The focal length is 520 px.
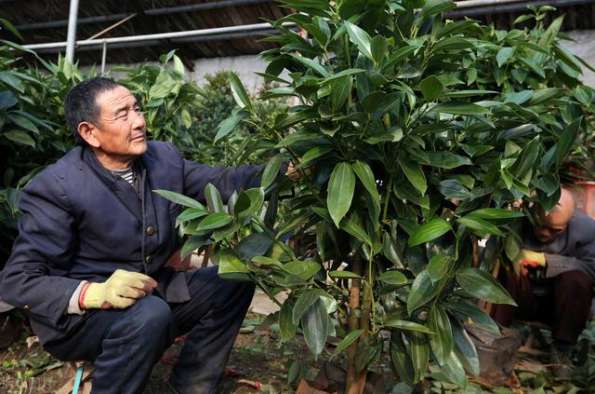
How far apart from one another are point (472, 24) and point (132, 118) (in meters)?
1.11

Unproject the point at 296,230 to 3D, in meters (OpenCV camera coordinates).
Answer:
(0.00, 0.11, 1.72)

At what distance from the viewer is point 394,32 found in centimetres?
136

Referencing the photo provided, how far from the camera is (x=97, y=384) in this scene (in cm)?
152

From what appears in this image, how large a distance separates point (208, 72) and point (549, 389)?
5.81 meters

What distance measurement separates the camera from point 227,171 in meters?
1.85

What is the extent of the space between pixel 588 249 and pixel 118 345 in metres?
2.19

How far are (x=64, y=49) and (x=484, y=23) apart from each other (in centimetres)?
493

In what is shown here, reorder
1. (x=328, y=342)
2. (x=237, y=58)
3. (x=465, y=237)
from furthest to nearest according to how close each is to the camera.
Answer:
(x=237, y=58) > (x=328, y=342) > (x=465, y=237)

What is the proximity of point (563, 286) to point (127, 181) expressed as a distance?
199 cm

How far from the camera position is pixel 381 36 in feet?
3.69

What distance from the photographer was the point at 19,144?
2424mm

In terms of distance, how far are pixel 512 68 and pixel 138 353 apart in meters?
1.63

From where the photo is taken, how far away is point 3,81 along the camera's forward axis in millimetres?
2131

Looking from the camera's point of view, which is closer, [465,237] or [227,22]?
[465,237]

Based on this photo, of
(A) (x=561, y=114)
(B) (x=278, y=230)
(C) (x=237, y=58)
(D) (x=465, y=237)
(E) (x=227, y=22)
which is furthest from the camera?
(C) (x=237, y=58)

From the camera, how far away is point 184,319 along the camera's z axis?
183cm

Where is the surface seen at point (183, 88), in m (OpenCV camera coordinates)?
(-0.57, -0.54, 2.58)

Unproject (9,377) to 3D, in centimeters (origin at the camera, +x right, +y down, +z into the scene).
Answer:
(-115, 72, 205)

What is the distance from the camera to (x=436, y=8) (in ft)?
4.09

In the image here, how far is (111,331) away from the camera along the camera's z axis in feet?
4.99

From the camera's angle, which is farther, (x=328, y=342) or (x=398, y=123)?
(x=328, y=342)

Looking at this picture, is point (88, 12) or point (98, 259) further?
point (88, 12)
